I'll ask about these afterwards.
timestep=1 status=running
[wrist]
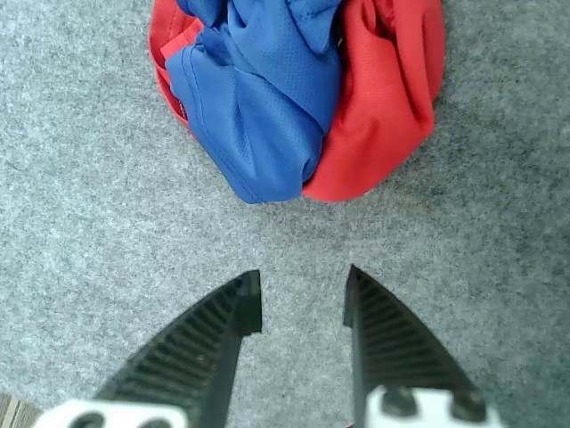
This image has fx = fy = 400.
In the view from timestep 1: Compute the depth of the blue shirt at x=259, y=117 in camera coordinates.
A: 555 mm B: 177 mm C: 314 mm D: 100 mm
B
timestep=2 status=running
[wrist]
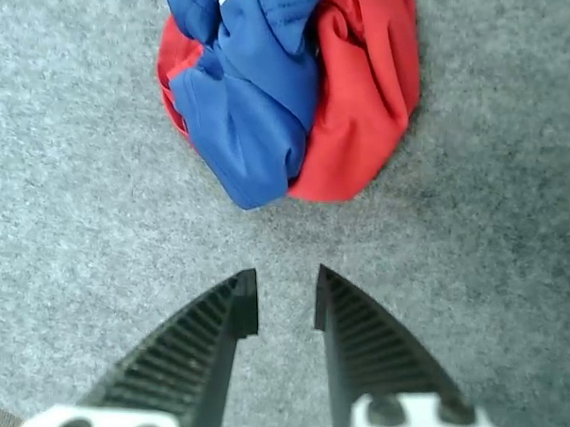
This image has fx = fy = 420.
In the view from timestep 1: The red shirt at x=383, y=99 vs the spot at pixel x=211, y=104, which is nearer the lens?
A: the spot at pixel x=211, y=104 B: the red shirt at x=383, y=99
B
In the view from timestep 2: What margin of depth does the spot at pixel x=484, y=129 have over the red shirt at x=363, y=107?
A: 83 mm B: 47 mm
B
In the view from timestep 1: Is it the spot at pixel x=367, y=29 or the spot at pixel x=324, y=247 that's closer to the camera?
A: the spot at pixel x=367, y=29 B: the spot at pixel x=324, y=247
A
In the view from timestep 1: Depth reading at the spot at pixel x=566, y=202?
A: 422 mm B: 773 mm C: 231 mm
C
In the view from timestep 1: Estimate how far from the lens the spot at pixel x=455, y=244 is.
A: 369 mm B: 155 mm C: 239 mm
C
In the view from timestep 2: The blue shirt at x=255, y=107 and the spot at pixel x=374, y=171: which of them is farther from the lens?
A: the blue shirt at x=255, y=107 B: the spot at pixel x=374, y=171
B
